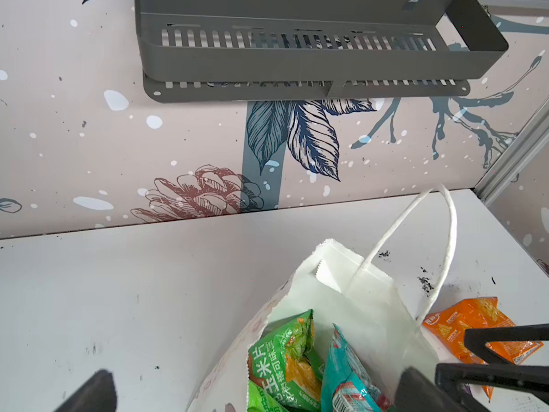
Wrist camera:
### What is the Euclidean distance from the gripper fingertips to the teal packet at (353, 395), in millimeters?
approx 236 millimeters

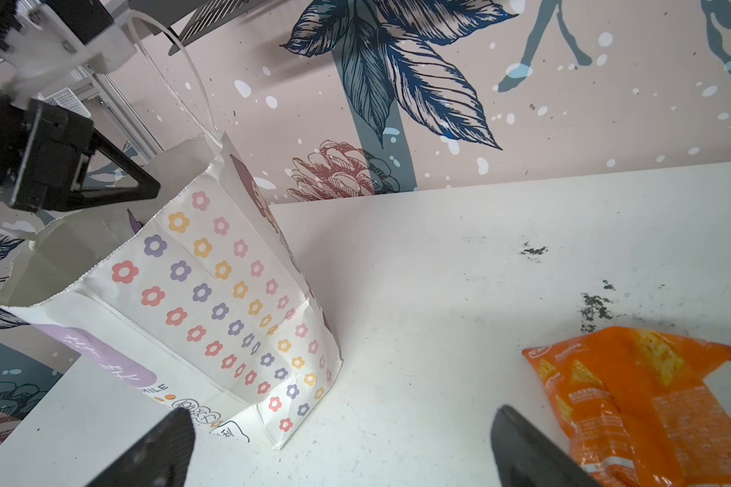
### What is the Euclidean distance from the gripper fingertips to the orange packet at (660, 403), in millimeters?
approx 236 millimeters

